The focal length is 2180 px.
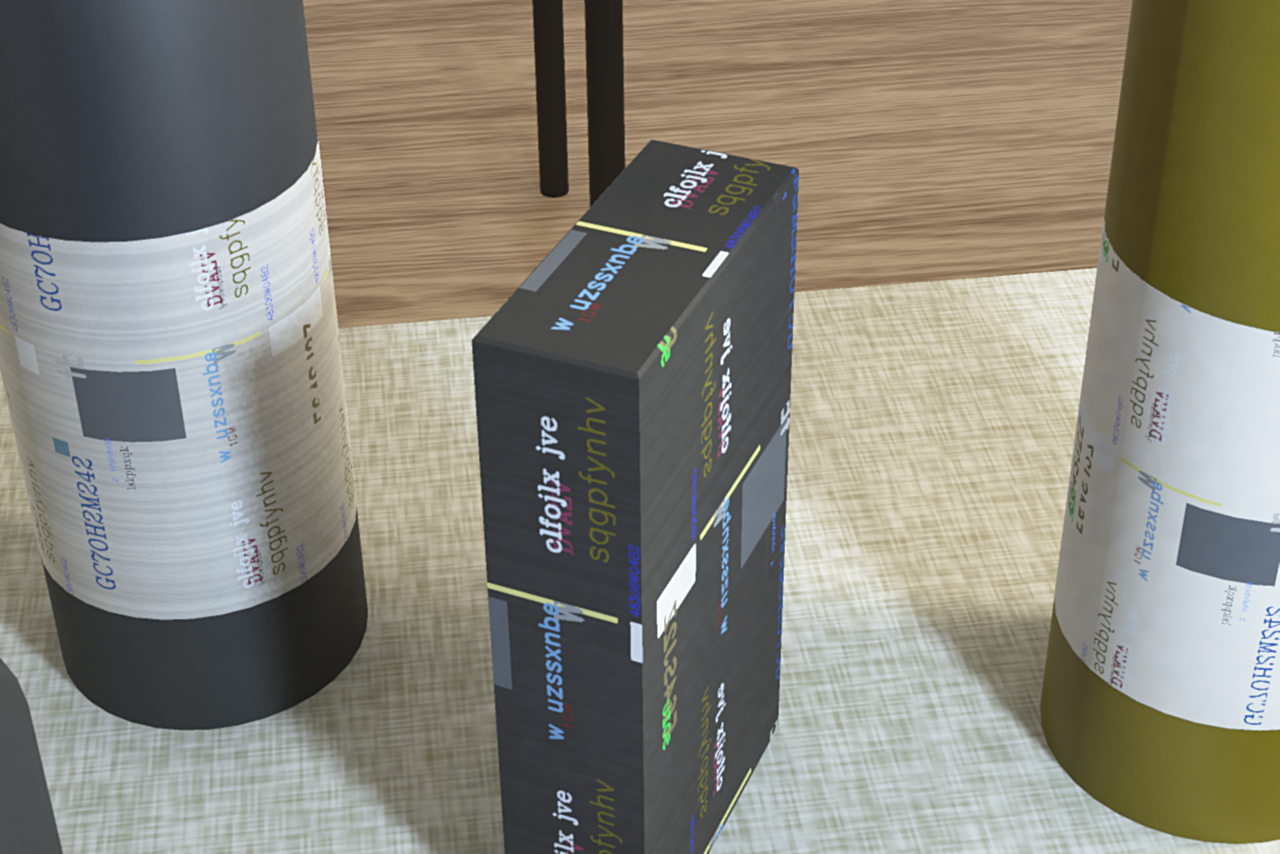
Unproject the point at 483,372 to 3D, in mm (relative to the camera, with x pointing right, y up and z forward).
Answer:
(-32, 11, 442)

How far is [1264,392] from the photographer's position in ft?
1.58

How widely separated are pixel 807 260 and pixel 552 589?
153.5cm

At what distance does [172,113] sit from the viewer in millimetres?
493

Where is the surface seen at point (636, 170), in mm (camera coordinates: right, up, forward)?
(-1, 58, 494)

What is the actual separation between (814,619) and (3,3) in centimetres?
28.8

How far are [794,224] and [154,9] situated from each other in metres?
0.15

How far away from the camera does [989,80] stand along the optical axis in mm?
2276

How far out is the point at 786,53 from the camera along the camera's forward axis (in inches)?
91.82

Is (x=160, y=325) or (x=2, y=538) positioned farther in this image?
(x=2, y=538)

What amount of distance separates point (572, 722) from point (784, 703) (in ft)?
0.42

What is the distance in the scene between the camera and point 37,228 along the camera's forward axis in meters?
0.51

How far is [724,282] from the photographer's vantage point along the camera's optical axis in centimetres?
46.3

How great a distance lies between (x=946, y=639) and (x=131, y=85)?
28.1 centimetres

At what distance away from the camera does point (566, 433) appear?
442 mm

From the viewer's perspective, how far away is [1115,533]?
0.53 m

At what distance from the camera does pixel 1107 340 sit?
1.676ft

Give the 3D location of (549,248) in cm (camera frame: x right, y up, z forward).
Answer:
(-8.3, 16.4, 200.5)

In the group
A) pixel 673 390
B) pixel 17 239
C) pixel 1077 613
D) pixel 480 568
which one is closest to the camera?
pixel 673 390

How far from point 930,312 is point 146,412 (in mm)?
325

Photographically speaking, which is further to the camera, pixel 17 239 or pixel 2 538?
pixel 2 538

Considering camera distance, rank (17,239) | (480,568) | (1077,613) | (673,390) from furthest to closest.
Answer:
(480,568) → (1077,613) → (17,239) → (673,390)

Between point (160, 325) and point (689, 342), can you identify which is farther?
point (160, 325)
